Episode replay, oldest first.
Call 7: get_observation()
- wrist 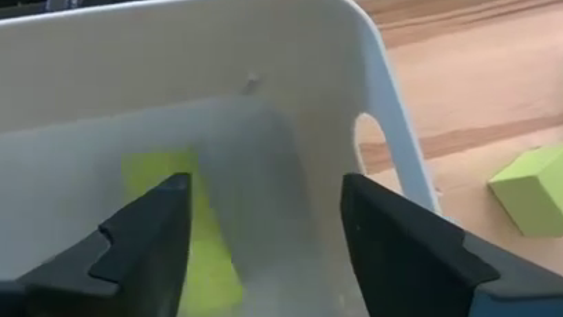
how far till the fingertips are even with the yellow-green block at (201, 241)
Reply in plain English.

The along-axis distance from the fingertips to the yellow-green block at (201, 241) works out to 5.4 cm.

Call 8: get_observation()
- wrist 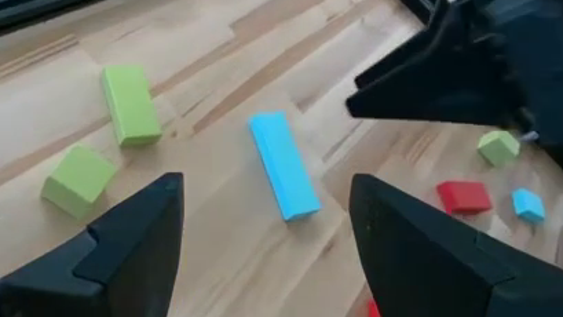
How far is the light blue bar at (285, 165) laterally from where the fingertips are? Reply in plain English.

The horizontal offset in the image from the tool tip to the light blue bar at (285, 165) is 3.1 cm to the right.

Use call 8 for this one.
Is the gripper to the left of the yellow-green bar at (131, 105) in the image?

Nope.

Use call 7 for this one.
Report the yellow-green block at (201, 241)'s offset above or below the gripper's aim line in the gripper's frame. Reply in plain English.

For the arm to point straight at the yellow-green block at (201, 241), its up/down shift in the gripper's own frame is 5.2 cm down.

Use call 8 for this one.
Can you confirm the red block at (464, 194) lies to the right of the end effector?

Yep.

